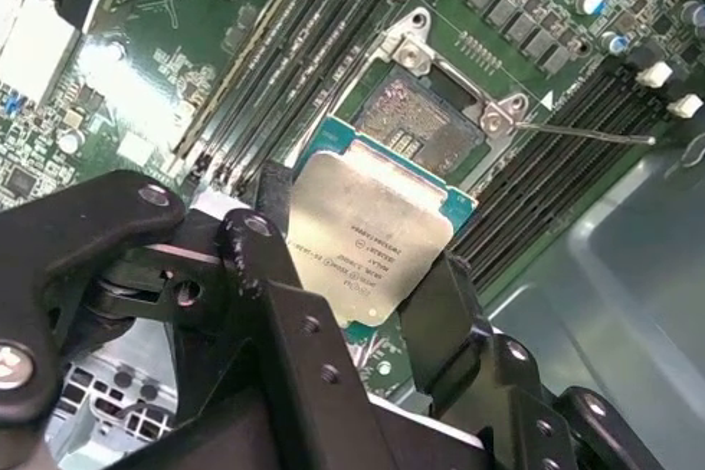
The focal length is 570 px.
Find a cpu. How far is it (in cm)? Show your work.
Position in the image: (367, 246)
Edges: (291, 190), (426, 272)
Span in pixels = sqrt((426 - 291)**2 + (272 - 190)**2) = 158 px
Actual span ~ 4.2 cm
Distance = focal length * actual span / span in pixels = 570 * 4.2 / 158 = 15.2 cm
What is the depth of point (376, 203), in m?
0.14
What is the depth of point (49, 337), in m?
0.07
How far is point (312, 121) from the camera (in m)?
0.25
